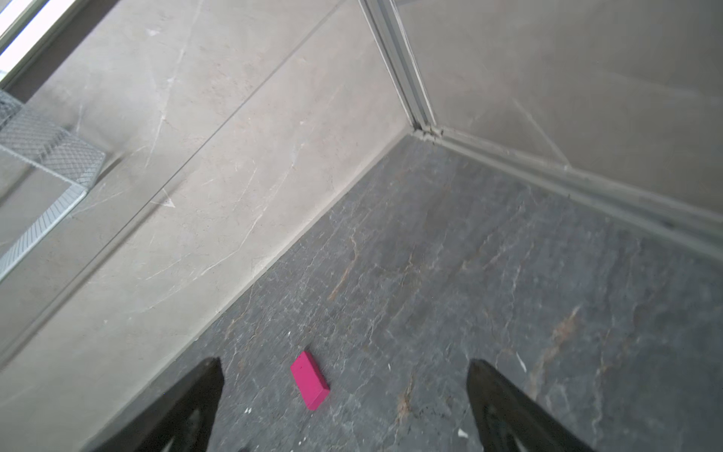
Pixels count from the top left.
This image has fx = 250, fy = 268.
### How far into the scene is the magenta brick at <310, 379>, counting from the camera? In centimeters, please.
31.6 centimeters.

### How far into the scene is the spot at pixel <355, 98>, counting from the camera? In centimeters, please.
46.3 centimeters.

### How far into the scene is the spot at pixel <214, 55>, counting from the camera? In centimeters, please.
36.8 centimeters.

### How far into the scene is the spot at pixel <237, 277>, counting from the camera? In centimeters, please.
53.9 centimeters.

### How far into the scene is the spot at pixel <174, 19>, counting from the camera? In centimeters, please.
33.8 centimeters.

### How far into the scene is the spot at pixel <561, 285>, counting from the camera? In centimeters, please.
24.2 centimeters.

